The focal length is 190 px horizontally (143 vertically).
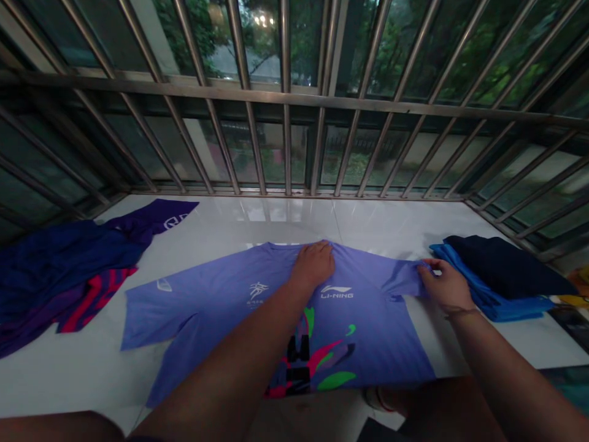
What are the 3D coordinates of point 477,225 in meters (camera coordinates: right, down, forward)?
(0.722, 0.026, 0.666)

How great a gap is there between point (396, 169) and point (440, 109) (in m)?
0.26

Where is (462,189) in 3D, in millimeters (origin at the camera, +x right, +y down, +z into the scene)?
(771, -193, 778)

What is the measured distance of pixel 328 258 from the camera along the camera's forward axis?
1.626 feet

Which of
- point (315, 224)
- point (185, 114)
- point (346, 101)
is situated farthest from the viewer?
point (315, 224)

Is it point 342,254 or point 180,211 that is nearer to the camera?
point 342,254

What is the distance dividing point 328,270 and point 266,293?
0.534 feet

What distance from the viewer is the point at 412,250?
1008 millimetres

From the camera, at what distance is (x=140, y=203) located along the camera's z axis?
29.51 inches

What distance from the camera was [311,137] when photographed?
2.082 ft

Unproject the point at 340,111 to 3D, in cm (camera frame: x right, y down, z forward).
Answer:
(14.7, -45.9, 57.0)

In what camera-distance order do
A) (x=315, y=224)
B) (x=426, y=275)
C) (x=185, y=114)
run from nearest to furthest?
(x=426, y=275) < (x=185, y=114) < (x=315, y=224)

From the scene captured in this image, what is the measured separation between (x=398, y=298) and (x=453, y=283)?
132mm

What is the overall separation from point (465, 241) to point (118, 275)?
901 mm

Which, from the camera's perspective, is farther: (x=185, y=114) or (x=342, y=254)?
(x=185, y=114)

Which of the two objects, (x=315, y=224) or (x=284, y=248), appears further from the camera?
(x=315, y=224)

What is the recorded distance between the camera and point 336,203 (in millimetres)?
830

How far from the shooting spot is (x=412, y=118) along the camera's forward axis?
1.796 feet

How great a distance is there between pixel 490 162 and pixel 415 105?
19.85 inches

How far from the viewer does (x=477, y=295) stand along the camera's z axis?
41.0 cm

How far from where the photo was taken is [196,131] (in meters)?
2.04

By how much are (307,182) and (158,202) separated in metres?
0.56

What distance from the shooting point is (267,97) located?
470mm
